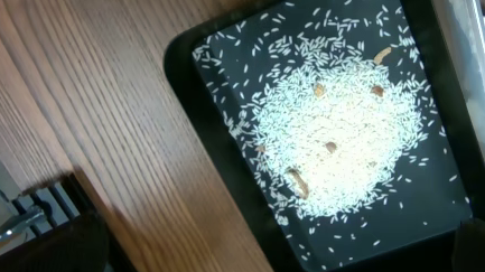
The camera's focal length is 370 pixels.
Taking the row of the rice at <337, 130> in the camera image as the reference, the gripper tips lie below it.
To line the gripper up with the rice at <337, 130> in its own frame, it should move 4.7 centimeters to the right and 8.2 centimeters down.
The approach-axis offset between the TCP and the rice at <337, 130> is 19.5 centimeters.
